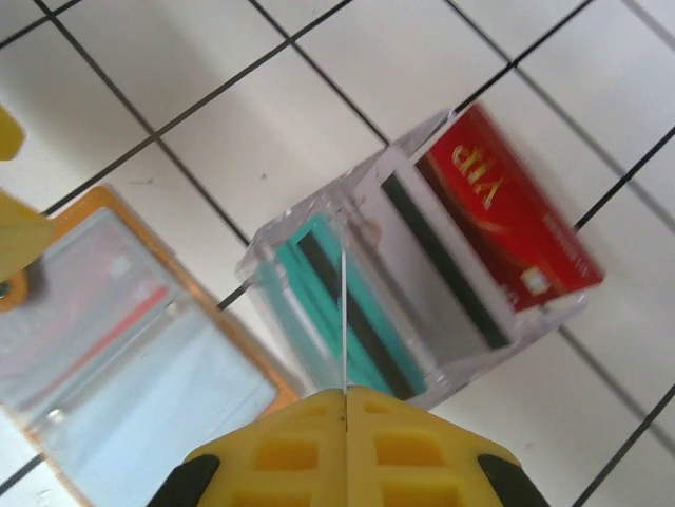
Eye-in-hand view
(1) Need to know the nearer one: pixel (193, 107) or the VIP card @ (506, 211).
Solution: The VIP card @ (506, 211)
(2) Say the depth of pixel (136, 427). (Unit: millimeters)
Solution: 194 millimeters
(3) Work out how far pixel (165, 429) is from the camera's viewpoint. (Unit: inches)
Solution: 7.7 inches
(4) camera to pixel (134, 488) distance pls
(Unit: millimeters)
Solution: 191 millimeters
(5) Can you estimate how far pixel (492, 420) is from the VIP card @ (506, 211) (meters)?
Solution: 0.114 meters
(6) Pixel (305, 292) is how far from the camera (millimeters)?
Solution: 197 millimeters
